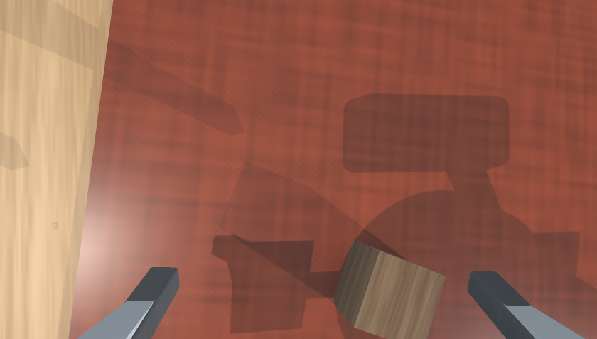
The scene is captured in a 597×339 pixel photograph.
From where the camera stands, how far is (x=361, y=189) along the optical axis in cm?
13.5

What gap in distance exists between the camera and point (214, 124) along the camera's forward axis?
0.127 m

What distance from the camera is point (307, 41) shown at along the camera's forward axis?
0.446 ft

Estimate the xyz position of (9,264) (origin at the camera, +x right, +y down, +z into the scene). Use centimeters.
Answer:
(-10.1, 3.3, 11.4)

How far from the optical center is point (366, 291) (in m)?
0.106

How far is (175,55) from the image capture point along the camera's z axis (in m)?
0.126

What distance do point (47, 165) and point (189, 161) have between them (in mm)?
50

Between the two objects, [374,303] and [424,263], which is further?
[424,263]

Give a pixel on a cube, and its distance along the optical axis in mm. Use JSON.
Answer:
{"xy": [387, 294], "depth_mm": 107}

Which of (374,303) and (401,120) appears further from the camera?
(401,120)

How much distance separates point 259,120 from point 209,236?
0.161 feet

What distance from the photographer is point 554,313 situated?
0.482 ft

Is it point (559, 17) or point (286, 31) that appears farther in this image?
point (559, 17)

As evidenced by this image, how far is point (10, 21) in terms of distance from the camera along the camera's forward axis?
0.392 feet

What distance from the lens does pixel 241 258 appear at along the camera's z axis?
0.410 feet

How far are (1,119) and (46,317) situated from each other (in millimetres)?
72

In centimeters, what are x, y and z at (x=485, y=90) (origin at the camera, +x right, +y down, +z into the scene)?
(8.6, -3.6, 14.9)

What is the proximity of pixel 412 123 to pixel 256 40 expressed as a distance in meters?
0.075
